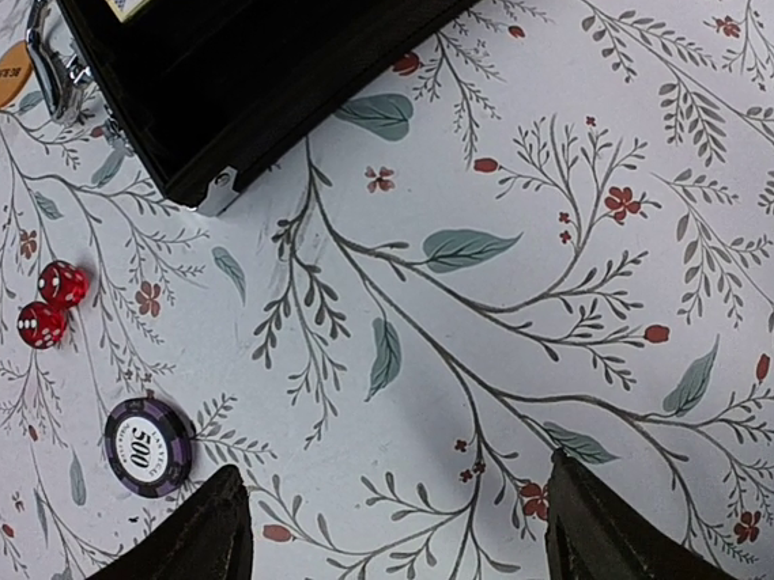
How far off are the gripper fingertips from the red die near [41, 325]?
(A) 3.5 cm (B) 16.6 cm (C) 7.6 cm (D) 1.6 cm
Answer: B
